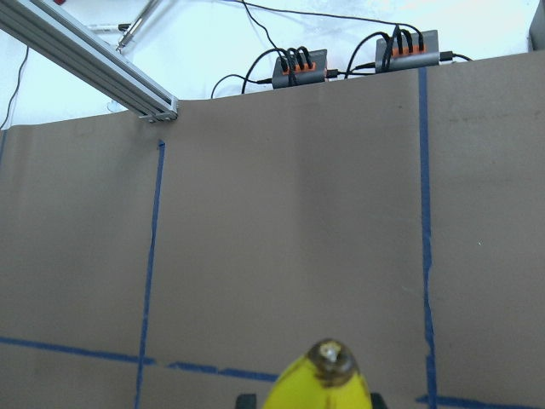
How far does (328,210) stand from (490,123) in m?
0.228

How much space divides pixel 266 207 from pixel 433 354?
0.922 feet

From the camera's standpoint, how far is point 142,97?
521 millimetres

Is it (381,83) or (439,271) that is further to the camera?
(381,83)

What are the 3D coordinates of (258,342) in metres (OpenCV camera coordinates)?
(-0.020, 0.184, 0.520)

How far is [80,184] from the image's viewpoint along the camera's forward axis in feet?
2.371

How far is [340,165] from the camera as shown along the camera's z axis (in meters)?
0.547

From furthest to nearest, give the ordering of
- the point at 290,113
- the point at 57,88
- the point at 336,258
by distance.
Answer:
the point at 57,88 > the point at 290,113 > the point at 336,258

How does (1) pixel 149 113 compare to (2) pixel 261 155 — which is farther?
(2) pixel 261 155

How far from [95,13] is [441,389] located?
1111 mm

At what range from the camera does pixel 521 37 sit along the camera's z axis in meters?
0.606

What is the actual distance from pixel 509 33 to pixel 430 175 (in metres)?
0.310

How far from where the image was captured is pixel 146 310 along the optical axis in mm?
598

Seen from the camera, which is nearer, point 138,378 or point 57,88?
point 138,378

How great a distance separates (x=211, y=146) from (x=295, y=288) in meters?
0.267

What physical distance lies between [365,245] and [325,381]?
1.260ft

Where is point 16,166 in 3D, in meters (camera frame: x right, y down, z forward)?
(-0.525, -0.075, 0.802)

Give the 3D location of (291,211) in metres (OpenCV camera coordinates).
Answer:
(0.026, 0.012, 0.555)

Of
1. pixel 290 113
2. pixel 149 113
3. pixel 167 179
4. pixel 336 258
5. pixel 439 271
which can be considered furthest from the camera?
pixel 167 179

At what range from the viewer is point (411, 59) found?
0.568 m

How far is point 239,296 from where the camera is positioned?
21.58 inches

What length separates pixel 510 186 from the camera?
0.462 m

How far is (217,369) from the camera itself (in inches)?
20.87
